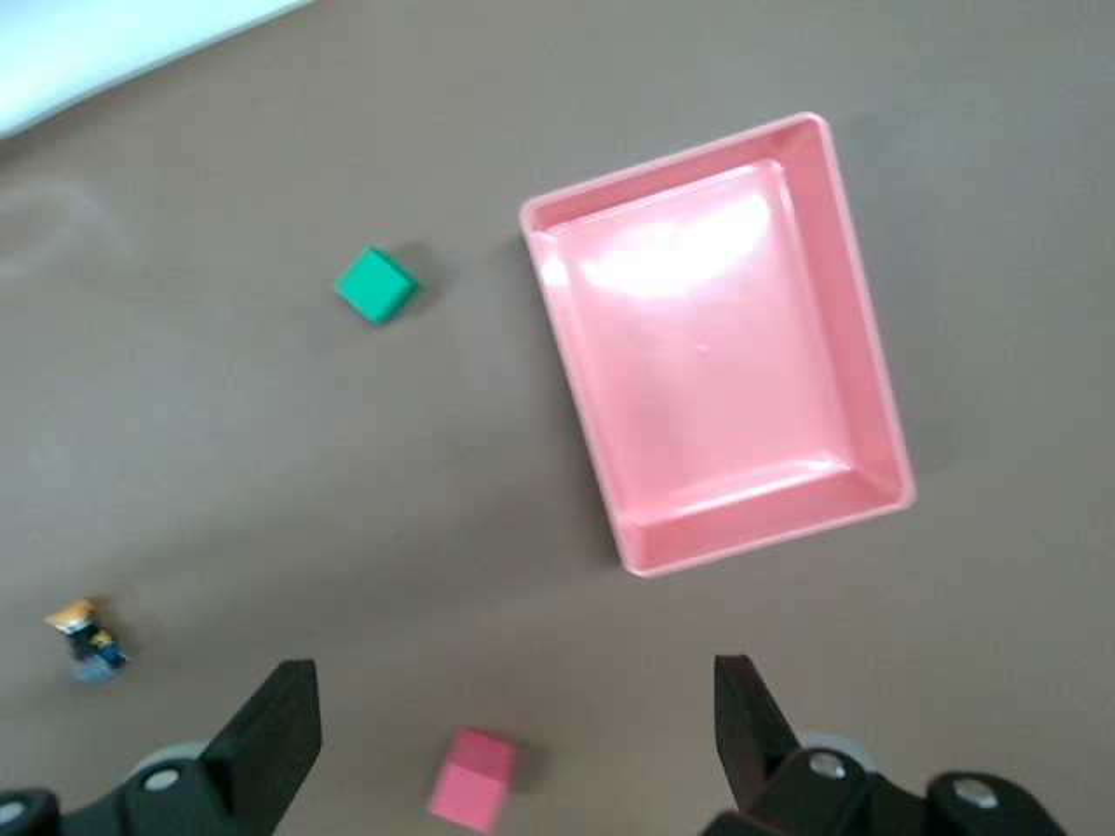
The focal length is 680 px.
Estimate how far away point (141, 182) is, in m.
0.640
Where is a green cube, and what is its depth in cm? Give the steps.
Position in the image: (373, 286)
Edge pixels: (352, 264), (398, 307)
Size in pixels = √((398 − 352)² + (307 − 264)²) = 63 px
True size ≈ 5.4 cm
Distance = focal length × true size / size in pixels = 680 × 5.4 / 63 = 58.3 cm
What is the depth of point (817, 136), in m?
0.516
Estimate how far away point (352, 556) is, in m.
0.687
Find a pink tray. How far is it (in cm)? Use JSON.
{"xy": [702, 283], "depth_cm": 62.4}
